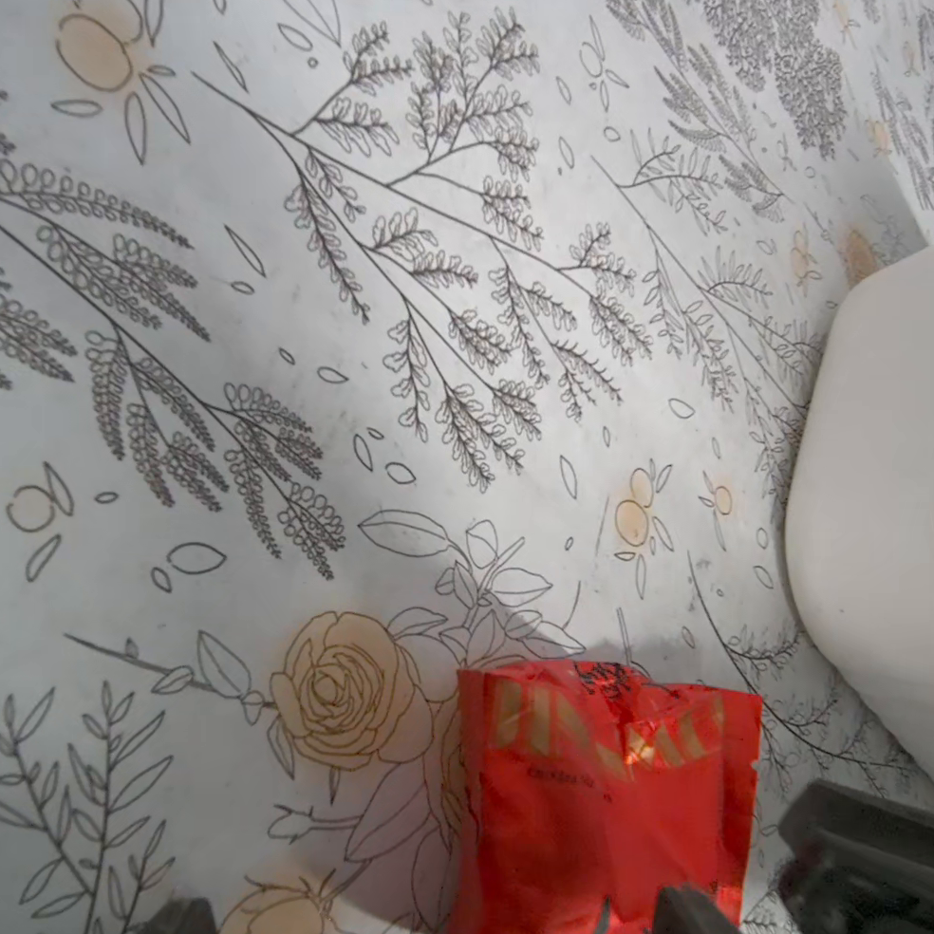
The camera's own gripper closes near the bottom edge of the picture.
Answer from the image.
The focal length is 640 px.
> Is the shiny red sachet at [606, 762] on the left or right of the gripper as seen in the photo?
Right.
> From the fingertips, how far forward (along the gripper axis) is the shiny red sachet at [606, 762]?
Roughly 2.4 cm.
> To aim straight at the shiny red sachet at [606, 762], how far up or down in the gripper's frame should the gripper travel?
Offset is 0.6 cm up.
